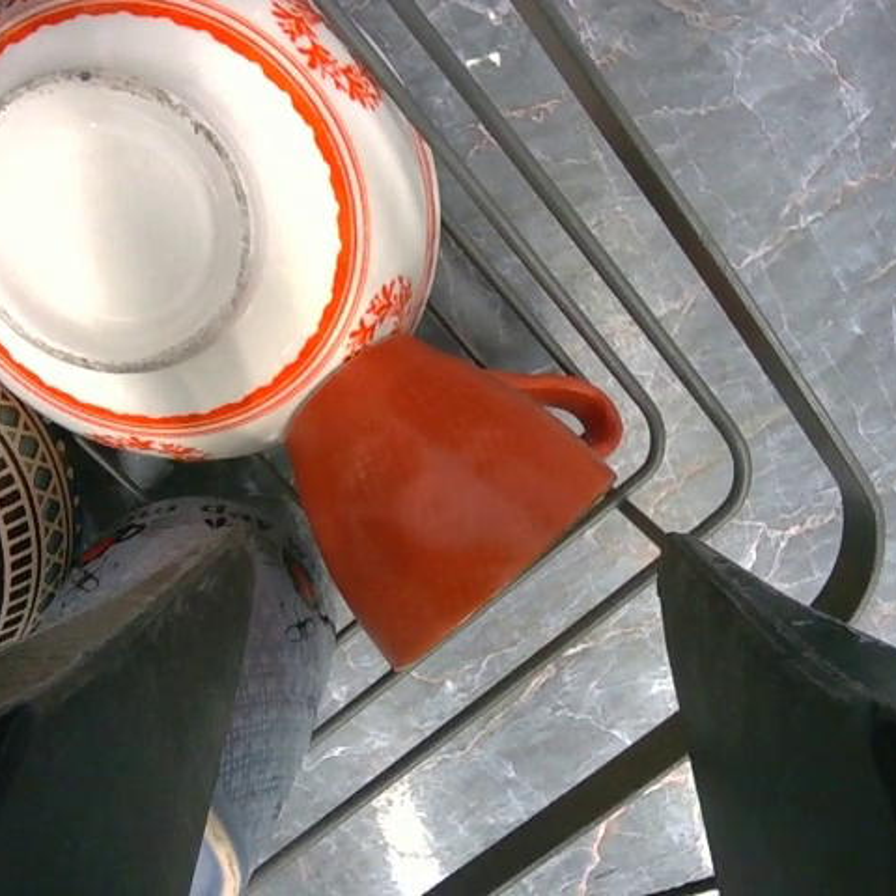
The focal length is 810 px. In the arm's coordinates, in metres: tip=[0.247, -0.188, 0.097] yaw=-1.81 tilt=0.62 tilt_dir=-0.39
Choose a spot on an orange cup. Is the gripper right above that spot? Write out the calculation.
Orange cup: pixel (448, 476)
Where the gripper would land: (459, 551)
Error right in the picture ~ -0.001 m
Error up in the picture ~ 0.013 m
Picture right, in the arm's axes = (cos(yaw), sin(yaw)) = (cos(-1.81), sin(-1.81)) = (-0.237, -0.972)
Picture up, in the arm's axes = (-sin(yaw), cos(yaw)) = (0.972, -0.237)
Move = error right * picture right + error up * picture up = -0.001 * (-0.237, -0.972) + 0.013 * (0.972, -0.237) = (0.013, -0.002) m
New position = tip + move = (0.247, -0.188) + (0.013, -0.002) = (0.260, -0.190) m
Length of the move = sqrt(0.013**2 + (-0.002)**2) = 0.013 m
Lined up (within 0.02 m)? 0.013 < 0.02, so yes
